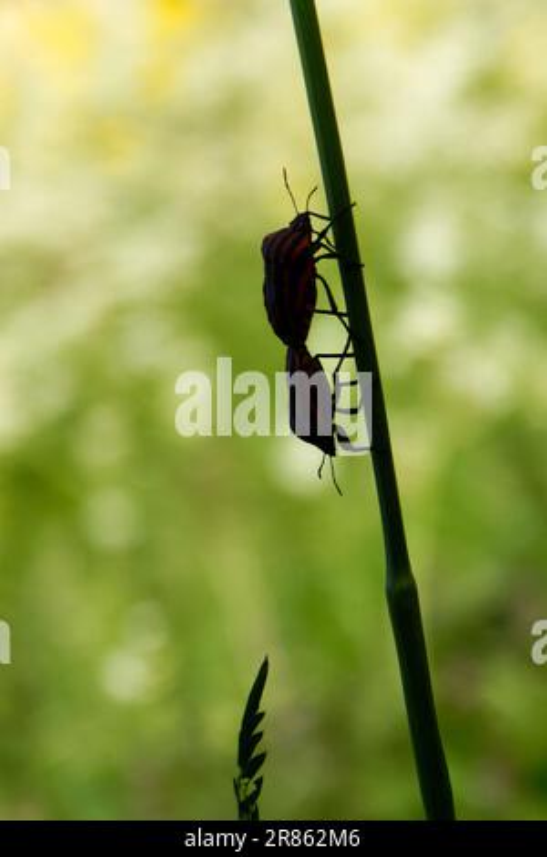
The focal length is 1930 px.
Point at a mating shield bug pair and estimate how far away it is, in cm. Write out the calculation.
Location: (299, 314)
Opposite edges: (285, 172), (336, 485)
Apparent span = √((336 − 285)² + (485 − 172)²) = 317 px
Physical span ≈ 2.5 cm
Distance from the camera = focal length × physical span / apparent span = 1930 × 2.5 / 317 = 15.2 cm
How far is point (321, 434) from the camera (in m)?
0.161
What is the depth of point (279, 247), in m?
0.153
